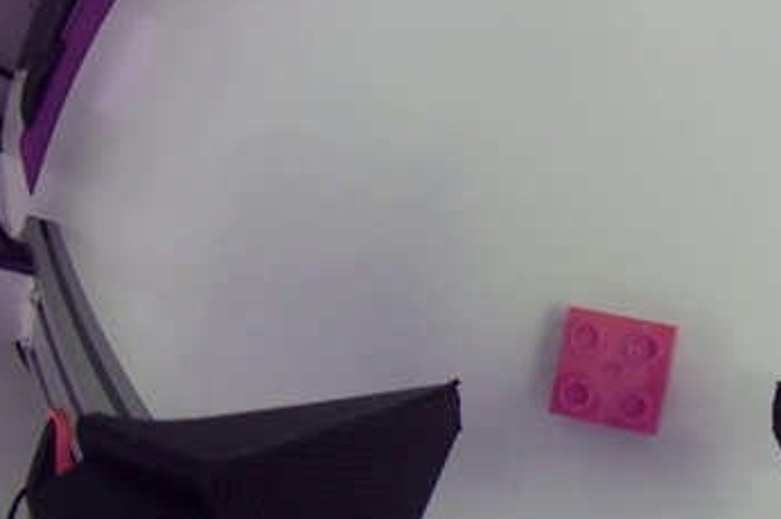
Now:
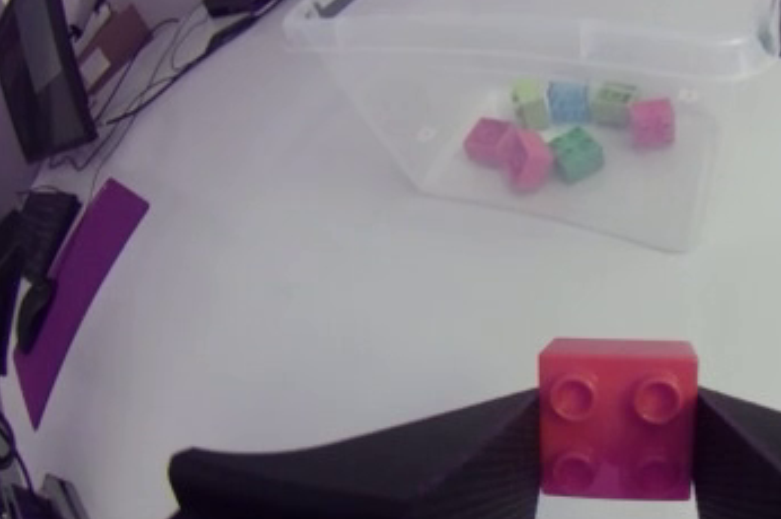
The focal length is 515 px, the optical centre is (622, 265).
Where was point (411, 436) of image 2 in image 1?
on the gripper
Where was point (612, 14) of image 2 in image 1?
out of view
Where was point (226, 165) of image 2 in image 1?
out of view
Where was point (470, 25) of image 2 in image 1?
out of view
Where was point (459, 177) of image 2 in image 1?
out of view
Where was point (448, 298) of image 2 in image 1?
out of view
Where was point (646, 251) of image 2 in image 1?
out of view
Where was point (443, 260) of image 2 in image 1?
out of view
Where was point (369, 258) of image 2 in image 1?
out of view
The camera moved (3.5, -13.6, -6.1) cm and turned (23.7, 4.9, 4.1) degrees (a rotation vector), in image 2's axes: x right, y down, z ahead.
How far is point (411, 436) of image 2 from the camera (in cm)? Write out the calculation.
Same point in image 1: it moves with the camera, so can't triangulate
Estimated depth: about 6.3 cm
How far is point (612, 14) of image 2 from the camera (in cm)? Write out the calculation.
Same point in image 1: out of view, so can't triangulate
Estimated depth: about 36.1 cm
